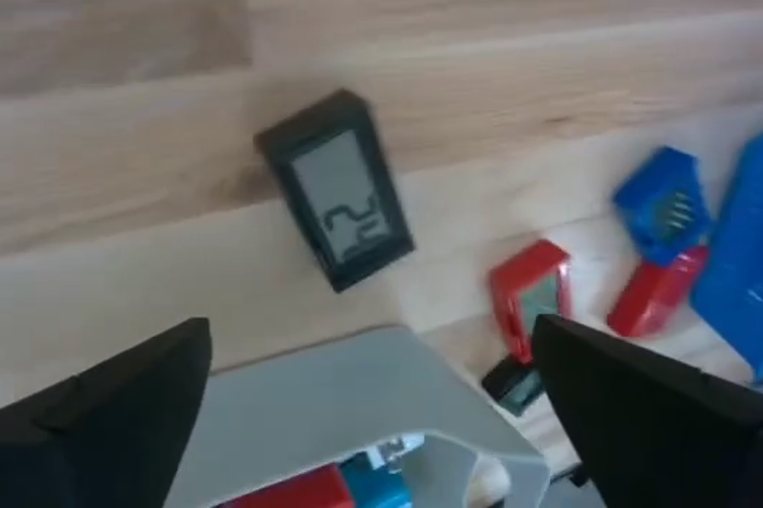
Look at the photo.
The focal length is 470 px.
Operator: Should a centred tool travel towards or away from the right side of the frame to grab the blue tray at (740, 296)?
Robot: towards
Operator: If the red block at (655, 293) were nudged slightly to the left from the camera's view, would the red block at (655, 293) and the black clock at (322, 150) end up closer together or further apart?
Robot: closer together
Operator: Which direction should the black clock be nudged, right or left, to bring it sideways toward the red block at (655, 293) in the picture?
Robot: right
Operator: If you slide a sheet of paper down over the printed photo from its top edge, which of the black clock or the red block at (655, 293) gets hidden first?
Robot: the black clock
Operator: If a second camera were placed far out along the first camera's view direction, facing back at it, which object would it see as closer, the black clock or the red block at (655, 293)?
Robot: the red block
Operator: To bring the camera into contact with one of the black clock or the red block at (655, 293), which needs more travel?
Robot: the red block
